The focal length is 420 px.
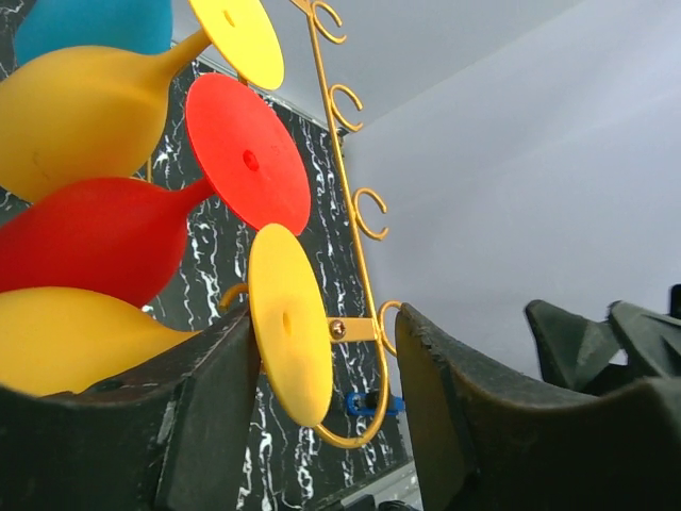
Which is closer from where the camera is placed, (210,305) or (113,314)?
(113,314)

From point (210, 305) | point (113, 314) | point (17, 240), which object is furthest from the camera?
point (210, 305)

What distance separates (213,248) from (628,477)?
0.580 m

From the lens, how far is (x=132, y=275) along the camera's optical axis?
21.0 cm

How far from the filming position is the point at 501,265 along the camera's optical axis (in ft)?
2.453

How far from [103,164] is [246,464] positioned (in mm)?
413

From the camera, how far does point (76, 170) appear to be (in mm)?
235

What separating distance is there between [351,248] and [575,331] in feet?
1.918

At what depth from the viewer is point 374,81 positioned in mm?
867

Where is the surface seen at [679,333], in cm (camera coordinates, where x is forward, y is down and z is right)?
(23.9, 4.4, 20.2)

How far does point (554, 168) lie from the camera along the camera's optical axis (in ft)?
2.328

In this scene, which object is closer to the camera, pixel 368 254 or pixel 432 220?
pixel 432 220

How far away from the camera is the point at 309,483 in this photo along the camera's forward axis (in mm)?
580

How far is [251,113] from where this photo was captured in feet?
0.617

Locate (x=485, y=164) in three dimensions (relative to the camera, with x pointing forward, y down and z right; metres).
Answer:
(0.791, -0.178, 0.291)

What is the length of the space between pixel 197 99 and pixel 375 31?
69.6 centimetres

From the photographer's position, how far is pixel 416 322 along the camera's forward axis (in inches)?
4.82
